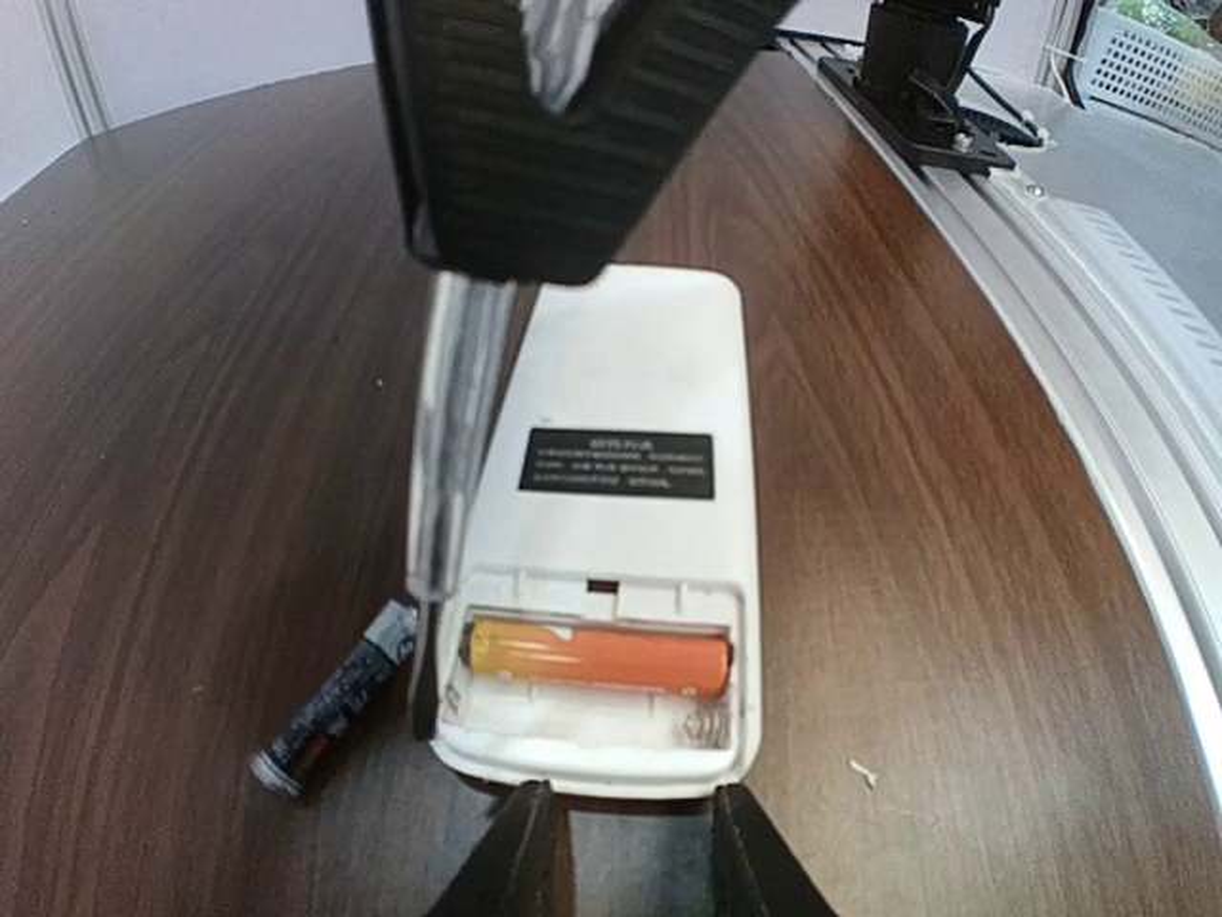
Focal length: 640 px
Give me the longest visible dimension of the orange battery at (659, 663). Give it in centimetres.

I'd say 4.3 cm.

Depth reading at the dark-labelled silvery battery at (329, 717)? Give it in centimetres.

Its depth is about 10.2 cm.

How far away does the orange battery at (659, 663) sit from the point where this was shot? Give it in centimetres.

I'd say 10.0 cm.

